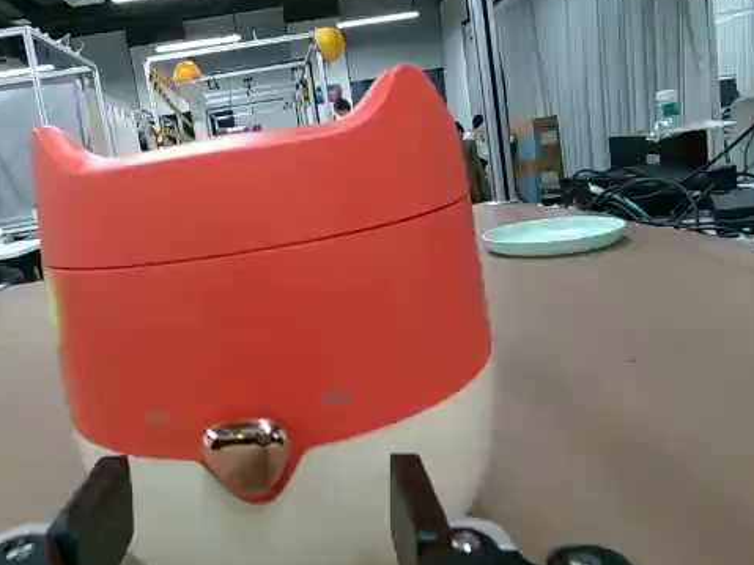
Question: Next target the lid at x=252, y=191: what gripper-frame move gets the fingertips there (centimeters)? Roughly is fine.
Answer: 0 to the left, 7 up, 3 forward

